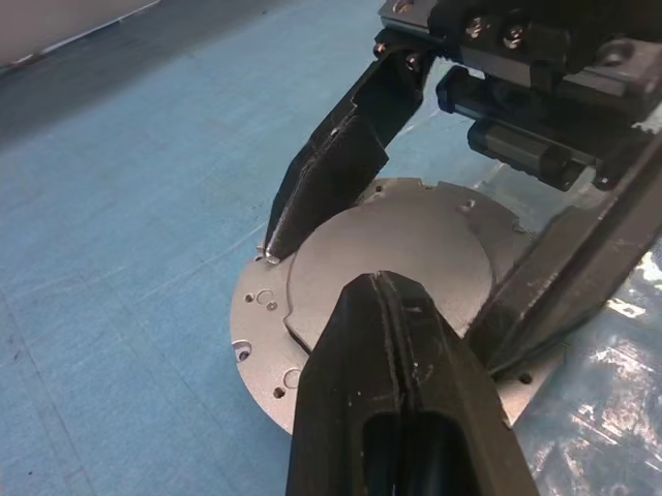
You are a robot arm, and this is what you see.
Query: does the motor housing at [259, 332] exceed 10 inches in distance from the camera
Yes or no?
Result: No
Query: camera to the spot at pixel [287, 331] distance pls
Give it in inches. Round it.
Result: 4 inches
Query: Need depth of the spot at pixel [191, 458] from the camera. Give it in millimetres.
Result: 130 millimetres
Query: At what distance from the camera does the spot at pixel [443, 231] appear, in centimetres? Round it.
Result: 12 centimetres
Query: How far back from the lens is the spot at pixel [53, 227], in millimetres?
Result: 231 millimetres
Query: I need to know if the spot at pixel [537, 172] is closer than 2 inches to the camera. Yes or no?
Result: No
